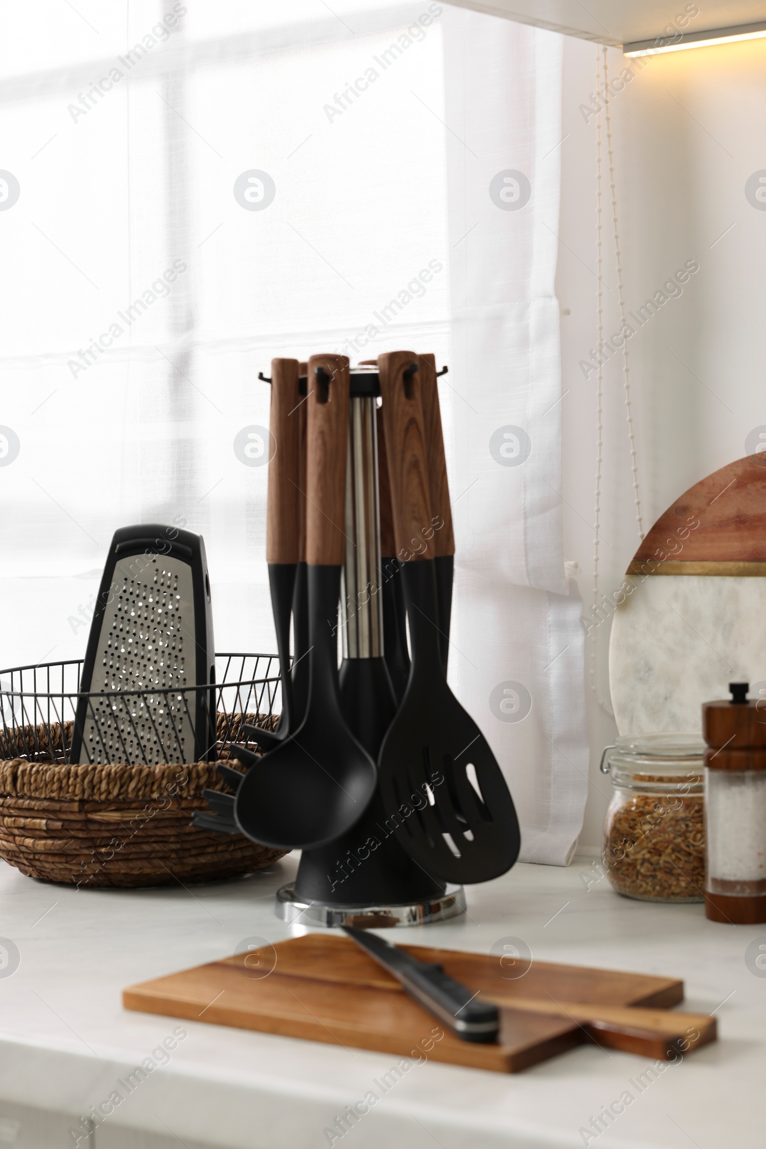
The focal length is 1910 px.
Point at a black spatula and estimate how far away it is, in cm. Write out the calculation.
Location: (428, 706)
Edge pixels: (392, 352), (461, 880)
Size in the image = √((461 - 392)² + (880 - 352)²) = 532 px
True size ≈ 35.3 cm
Depth = focal length × true size / size in the image = 1910 × 35.3 / 532 = 126.7 cm
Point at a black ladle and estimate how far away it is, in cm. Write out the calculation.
Location: (324, 741)
Edge pixels: (303, 848), (334, 355)
Size in the image = √((334 - 303)² + (848 - 355)²) = 494 px
True size ≈ 32.7 cm
Depth = focal length × true size / size in the image = 1910 × 32.7 / 494 = 126.4 cm
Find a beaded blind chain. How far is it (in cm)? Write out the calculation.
Location: (600, 362)
Edge pixels: (604, 45), (609, 711)
Size in the image = √((609 - 604)² + (711 - 45)²) = 666 px
True size ≈ 51.2 cm
Depth = focal length × true size / size in the image = 1910 × 51.2 / 666 = 146.8 cm
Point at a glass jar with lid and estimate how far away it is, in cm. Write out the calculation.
Location: (656, 817)
Edge pixels: (655, 734), (657, 901)
Size in the image = √((657 - 655)² + (901 - 734)²) = 167 px
True size ≈ 11.5 cm
Depth = focal length × true size / size in the image = 1910 × 11.5 / 167 = 131.5 cm
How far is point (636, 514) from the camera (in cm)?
145.9
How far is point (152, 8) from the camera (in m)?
1.723
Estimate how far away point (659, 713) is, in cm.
142.9
